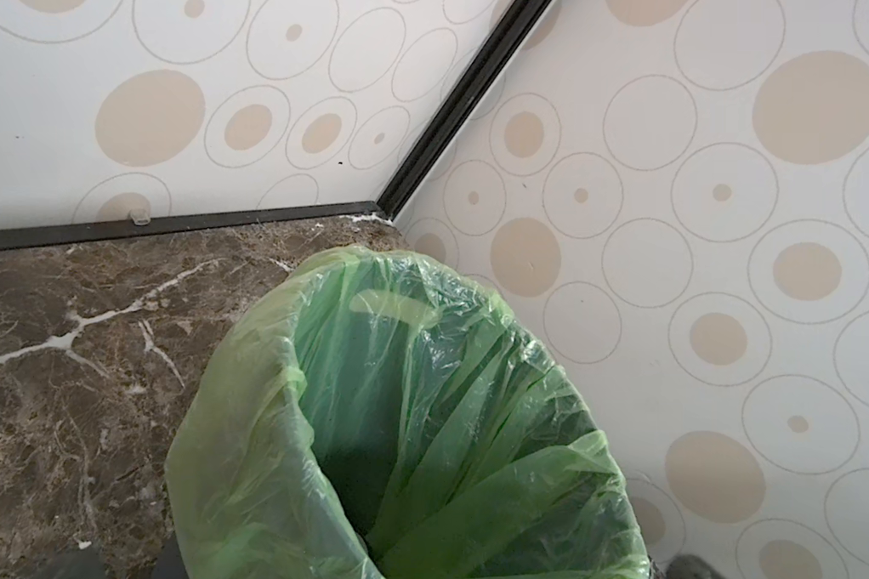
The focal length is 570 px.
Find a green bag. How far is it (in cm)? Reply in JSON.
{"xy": [409, 532], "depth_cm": 38.8}
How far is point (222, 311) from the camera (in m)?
0.56
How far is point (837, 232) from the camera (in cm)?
58.2
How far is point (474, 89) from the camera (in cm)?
80.1
